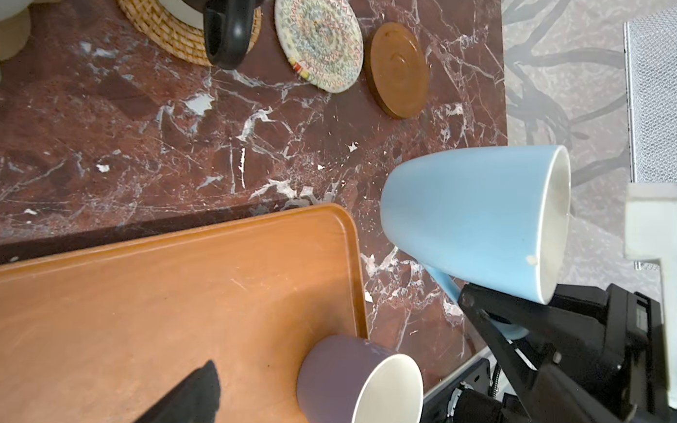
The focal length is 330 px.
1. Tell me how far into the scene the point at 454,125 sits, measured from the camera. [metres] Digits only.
0.491
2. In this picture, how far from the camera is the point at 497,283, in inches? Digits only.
6.8
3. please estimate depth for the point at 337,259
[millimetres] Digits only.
347
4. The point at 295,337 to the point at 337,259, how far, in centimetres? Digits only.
8.0
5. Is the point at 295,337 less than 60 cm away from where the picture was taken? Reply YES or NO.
YES
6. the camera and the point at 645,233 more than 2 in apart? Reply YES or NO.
YES
